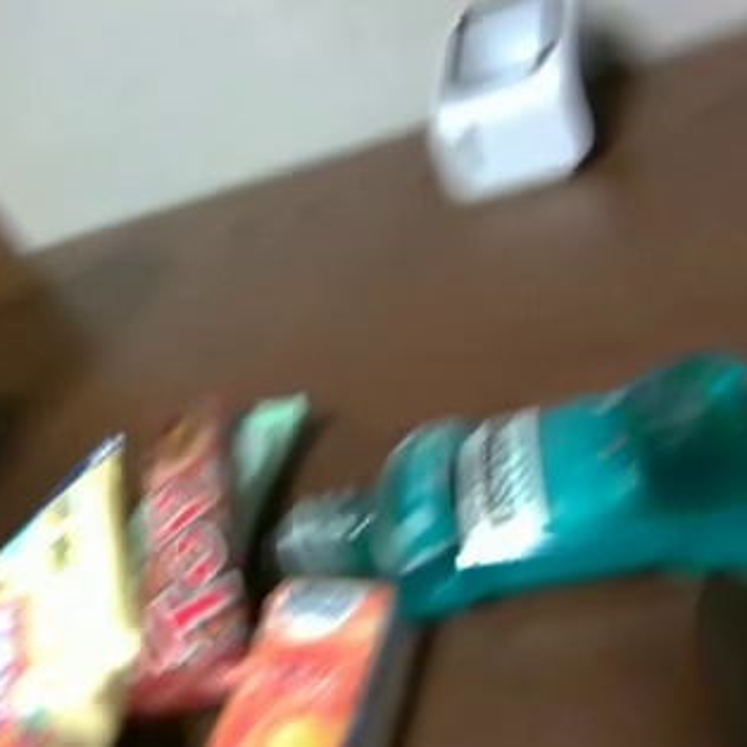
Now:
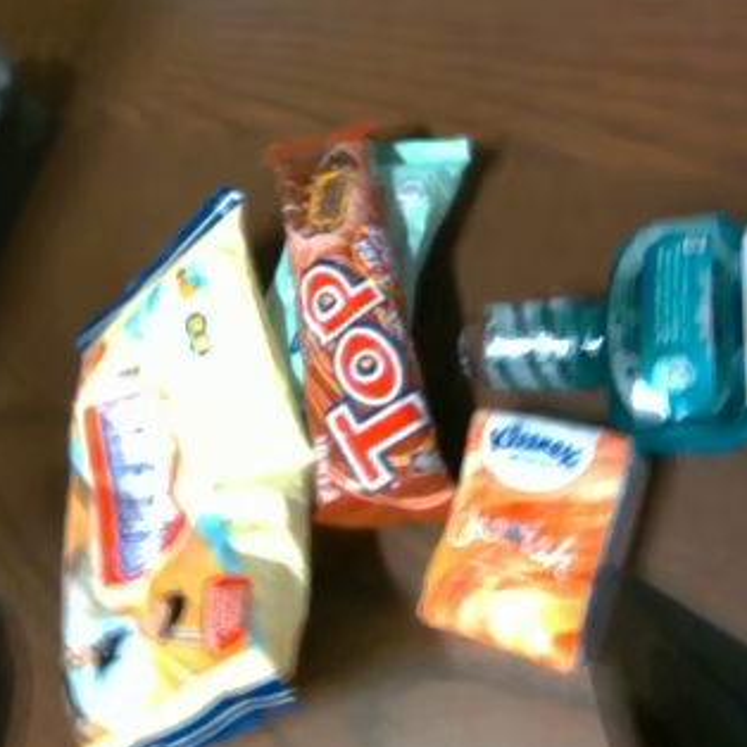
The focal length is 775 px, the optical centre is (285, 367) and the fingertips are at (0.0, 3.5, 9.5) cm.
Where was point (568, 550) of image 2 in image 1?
[330, 683]
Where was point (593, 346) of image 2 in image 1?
[368, 518]
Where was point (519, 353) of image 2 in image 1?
[315, 531]
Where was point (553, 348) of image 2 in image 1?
[340, 524]
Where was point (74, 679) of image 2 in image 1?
out of view
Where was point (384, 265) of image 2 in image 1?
[218, 481]
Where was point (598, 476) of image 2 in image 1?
[363, 617]
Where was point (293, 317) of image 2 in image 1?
[147, 534]
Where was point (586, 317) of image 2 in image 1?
[365, 498]
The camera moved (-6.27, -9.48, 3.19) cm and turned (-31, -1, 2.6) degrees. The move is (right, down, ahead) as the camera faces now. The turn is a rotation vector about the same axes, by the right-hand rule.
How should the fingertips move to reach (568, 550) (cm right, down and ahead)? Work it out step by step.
Same point in image 1: (330, 683)
Lens distortion: small
With the camera's turn undone = (330, 683) rotated by (31, 1, -2.6) degrees = (345, 245)
Disparity in y = 245 − 550 = -305 px
Pixels from centre = 245 − 367 = -122 px
Depth = (focal length × move down − pixels from centre × move ahead) / disparity = (775 × (-9.48) − (-122) × 3.19) / (-305) = (-7347 − (-389.18)) / (-305) = -6957.82 / (-305) = 22.8 cm
Right of the camera = (x − centre x) × depth / focal length = (568 − 285) × 22.8 / 775 = 8.3 cm
Down from the camera = (y − centre y) × depth / focal length = (550 − 367) × 22.8 / 775 = 5.4 cm
From the fingertips = (right, down, depth) − fingertips = (8.3, 5.4, 22.8) − (0.0, 3.5, 9.5) = (8.3, 1.9, 13.3) cm
Between the fingers? no
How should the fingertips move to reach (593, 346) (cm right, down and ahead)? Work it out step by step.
Same point in image 1: (368, 518)
Lens distortion: small
With the camera's turn undone = (368, 518) rotated by (31, 1, -2.6) degrees = (383, 81)
Disparity in y = 81 − 346 = -265 px
Pixels from centre = 81 − 367 = -286 px
Depth = (focal length × move down − pixels from centre × move ahead) / disparity = (775 × (-9.48) − (-286) × 3.19) / (-265) = (-7347 − (-912.34)) / (-265) = -6434.66 / (-265) = 24.3 cm
Right of the camera = (x − centre x) × depth / focal length = (593 − 285) × 24.3 / 775 = 9.7 cm
Down from the camera = (y − centre y) × depth / focal length = (346 − 367) × 24.3 / 775 = -0.7 cm
From the fingertips = (right, down, depth) − fingertips = (9.7, -0.7, 24.3) − (0.0, 3.5, 9.5) = (9.7, -4.2, 14.8) cm
Between the fingers? no
